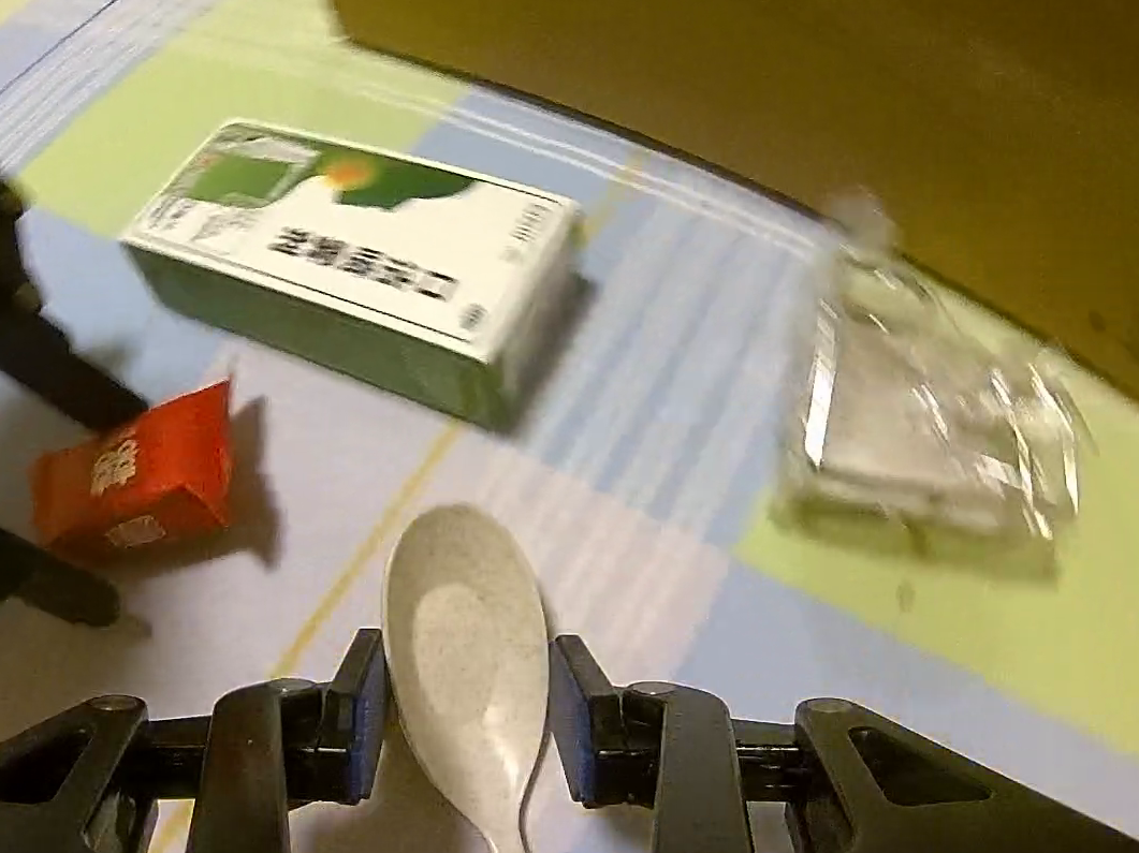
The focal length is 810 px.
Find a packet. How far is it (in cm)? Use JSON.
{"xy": [139, 469], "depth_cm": 16.7}
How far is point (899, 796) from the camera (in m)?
0.072
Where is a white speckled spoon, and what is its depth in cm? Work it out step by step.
Position in the image: (471, 653)
Edges: (457, 811), (473, 507)
Apparent size = sqrt((473 - 457)^2 + (811 - 507)^2) = 304 px
Real size ≈ 5.8 cm
Distance from the camera = focal length * real size / apparent size = 810 * 5.8 / 304 = 15.5 cm
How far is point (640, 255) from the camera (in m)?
0.213
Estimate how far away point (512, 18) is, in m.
0.220
